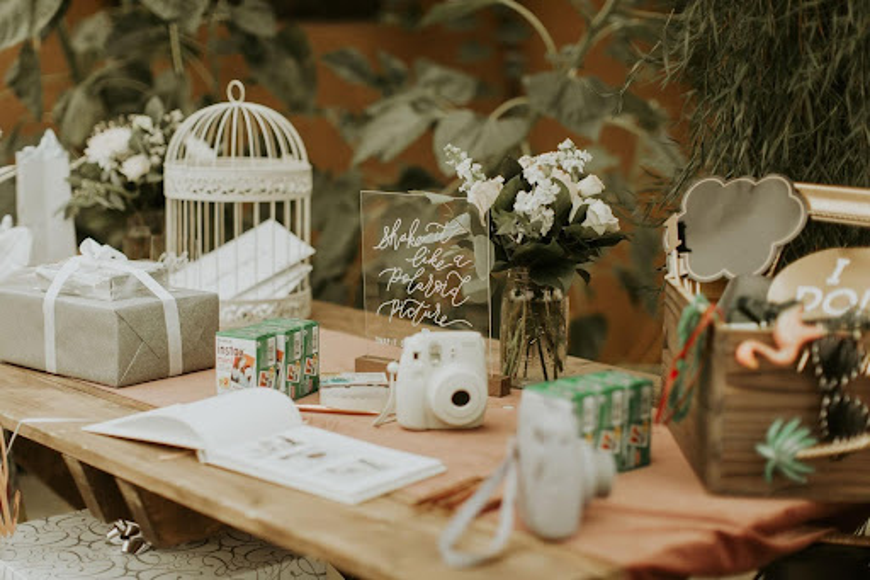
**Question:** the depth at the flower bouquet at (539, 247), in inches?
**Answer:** 77.0 in

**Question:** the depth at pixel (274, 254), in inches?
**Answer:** 96.8 in

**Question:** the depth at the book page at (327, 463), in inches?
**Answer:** 67.3 in

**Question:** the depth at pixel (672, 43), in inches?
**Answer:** 84.9 in

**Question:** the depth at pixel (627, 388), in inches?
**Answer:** 66.9 in

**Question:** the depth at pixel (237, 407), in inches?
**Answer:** 70.9 in

